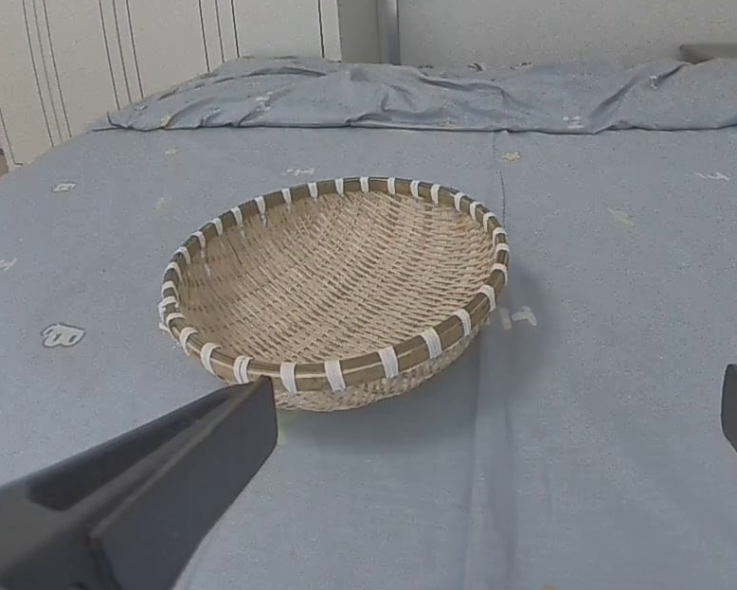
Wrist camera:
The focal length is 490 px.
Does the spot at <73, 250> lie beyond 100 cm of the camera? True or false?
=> false
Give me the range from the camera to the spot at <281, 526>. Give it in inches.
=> Approximately 11.6 in.
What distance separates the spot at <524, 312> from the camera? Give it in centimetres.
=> Approximately 41.6 cm.
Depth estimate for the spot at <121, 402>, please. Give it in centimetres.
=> About 38.8 cm.
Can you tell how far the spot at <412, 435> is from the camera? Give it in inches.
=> Maybe 13.2 in.
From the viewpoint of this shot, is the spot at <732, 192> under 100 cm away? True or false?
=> true
